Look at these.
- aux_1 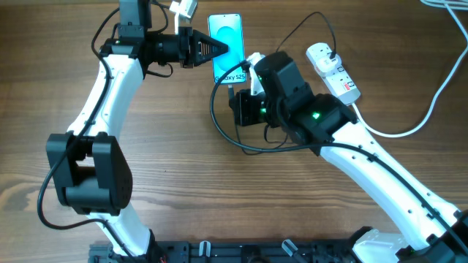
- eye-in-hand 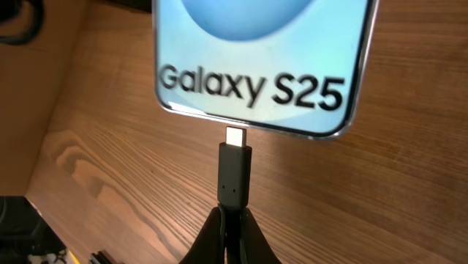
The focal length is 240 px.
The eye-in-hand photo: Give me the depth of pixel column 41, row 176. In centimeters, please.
65
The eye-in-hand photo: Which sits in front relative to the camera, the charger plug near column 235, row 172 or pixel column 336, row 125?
pixel column 336, row 125
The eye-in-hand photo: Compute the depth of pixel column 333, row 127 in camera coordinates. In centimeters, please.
7
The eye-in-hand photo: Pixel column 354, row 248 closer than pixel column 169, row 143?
Yes.
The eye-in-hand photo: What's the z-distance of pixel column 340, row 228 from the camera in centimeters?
27
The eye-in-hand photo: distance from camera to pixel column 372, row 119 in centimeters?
28
